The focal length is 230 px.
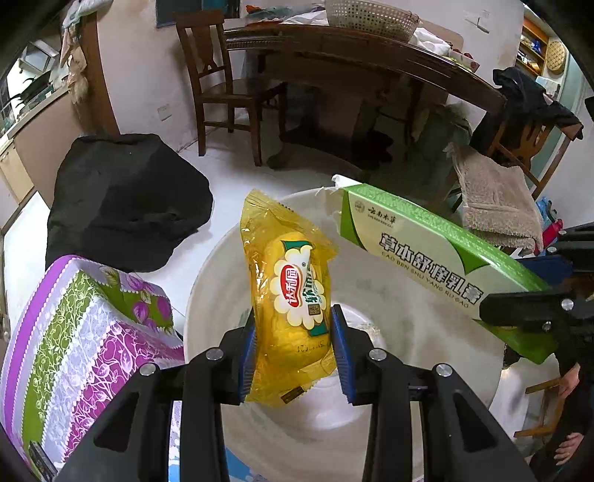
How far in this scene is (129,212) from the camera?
68.4 centimetres

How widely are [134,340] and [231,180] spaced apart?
1.06m

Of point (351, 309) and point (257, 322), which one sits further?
point (351, 309)

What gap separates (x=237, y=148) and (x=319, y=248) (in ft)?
4.54

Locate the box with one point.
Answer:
[427, 256]

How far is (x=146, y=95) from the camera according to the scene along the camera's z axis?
82.3 centimetres

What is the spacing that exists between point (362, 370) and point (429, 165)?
148.2cm

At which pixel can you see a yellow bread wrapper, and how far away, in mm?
[293, 293], 102 mm

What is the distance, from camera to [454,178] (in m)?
0.72

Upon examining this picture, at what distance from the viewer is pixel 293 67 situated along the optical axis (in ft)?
1.81

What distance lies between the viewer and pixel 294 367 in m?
0.10

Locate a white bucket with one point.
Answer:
(427, 334)

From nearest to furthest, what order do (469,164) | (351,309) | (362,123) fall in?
1. (351,309)
2. (469,164)
3. (362,123)

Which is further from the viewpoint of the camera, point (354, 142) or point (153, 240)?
point (354, 142)

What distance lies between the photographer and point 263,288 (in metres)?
0.11

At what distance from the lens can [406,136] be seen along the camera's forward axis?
4.269ft

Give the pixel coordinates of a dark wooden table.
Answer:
(353, 48)

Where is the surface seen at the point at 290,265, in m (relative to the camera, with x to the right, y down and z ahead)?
(-0.002, 0.007, 0.108)

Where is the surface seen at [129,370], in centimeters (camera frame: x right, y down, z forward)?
(-14.9, 10.7, 14.3)

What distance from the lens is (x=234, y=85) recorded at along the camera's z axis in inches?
39.60

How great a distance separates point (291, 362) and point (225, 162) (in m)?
1.30

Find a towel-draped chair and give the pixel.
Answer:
[494,200]
